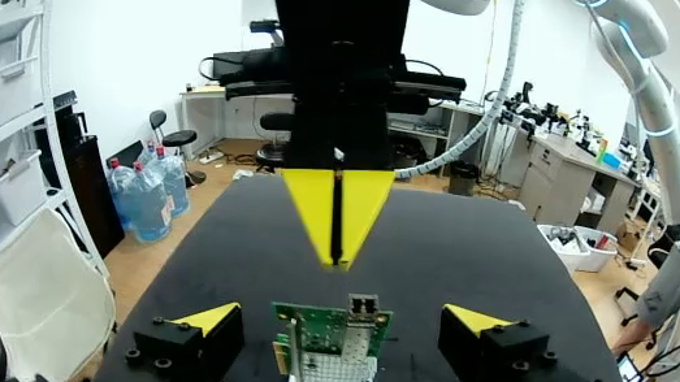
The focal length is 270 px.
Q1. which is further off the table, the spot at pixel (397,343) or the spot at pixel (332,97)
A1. spot at pixel (332,97)

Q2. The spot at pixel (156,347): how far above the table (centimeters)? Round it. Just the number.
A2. 20

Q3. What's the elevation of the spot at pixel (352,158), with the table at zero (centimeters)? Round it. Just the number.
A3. 23

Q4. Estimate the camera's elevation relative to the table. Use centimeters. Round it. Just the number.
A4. 27

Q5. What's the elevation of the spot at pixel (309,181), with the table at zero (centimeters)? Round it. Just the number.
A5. 22

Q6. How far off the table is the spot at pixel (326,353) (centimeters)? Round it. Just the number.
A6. 10

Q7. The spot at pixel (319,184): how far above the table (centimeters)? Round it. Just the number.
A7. 22

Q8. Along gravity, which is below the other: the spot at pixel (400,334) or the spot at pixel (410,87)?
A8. spot at pixel (400,334)

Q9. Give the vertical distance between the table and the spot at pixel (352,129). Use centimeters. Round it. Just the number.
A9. 24

